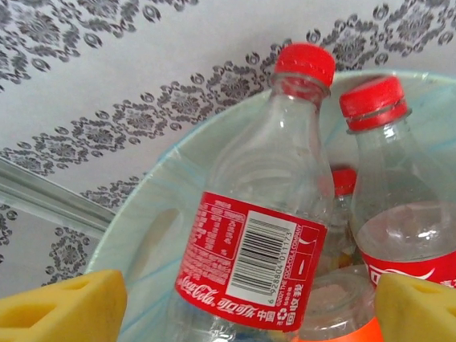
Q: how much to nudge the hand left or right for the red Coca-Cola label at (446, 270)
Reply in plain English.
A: With respect to the gripper tips, the lateral displacement of the red Coca-Cola label at (446, 270) is 9.2 centimetres right.
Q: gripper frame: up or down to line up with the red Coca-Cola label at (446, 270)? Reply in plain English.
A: For pointing at the red Coca-Cola label at (446, 270), the required vertical shift in the end effector's frame is down.
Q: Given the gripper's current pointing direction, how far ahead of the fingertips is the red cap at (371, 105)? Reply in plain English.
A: The along-axis distance from the fingertips to the red cap at (371, 105) works out to 8.3 centimetres.
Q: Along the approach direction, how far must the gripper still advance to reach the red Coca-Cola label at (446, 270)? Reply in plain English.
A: The axial distance from the jaws to the red Coca-Cola label at (446, 270) is 4.3 centimetres.
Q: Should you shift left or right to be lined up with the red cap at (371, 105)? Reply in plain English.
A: Relative to the end effector, the red cap at (371, 105) falls on the right.
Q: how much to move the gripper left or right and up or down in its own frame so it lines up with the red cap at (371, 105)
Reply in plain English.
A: The sideways and vertical offset from the gripper's axis to the red cap at (371, 105) is 5.9 centimetres right and 3.4 centimetres up.
